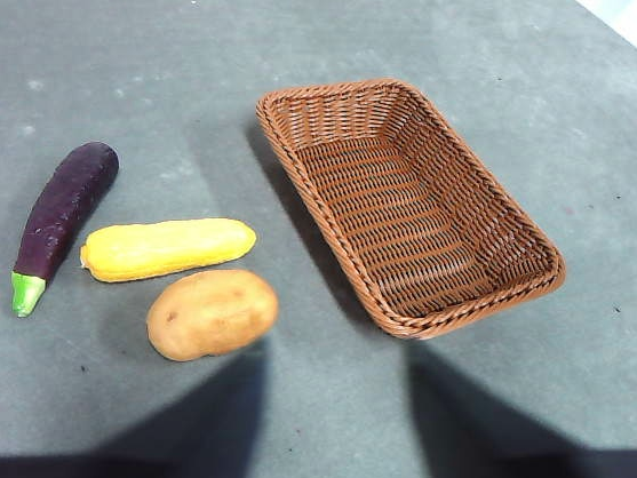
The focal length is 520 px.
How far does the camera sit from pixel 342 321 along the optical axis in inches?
17.15

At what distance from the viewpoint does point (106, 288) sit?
0.414 meters

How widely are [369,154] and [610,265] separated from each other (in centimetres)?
28.0

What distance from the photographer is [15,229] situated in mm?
433

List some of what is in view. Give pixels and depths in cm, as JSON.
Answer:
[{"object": "eggplant", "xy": [64, 208], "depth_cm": 41.4}, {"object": "basket", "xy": [409, 208], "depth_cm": 52.6}, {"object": "corn", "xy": [169, 249], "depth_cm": 40.8}, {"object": "potato", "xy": [213, 313], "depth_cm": 35.8}]

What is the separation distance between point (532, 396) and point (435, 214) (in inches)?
7.72

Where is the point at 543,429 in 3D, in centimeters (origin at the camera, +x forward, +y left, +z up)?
(8.2, -3.6, -3.1)

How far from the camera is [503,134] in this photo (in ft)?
2.162

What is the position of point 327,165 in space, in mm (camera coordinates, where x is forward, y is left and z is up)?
(548, -10, 78)

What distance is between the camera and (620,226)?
1.915 feet

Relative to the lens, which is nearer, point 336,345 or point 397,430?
point 397,430

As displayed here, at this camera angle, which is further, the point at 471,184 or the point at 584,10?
the point at 584,10

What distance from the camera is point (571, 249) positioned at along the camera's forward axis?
54.4 centimetres

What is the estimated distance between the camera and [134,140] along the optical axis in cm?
52.5

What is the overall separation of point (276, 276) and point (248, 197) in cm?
9.5

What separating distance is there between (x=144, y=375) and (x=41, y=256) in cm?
11.7

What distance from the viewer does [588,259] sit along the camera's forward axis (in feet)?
1.771

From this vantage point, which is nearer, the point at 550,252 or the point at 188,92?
the point at 550,252
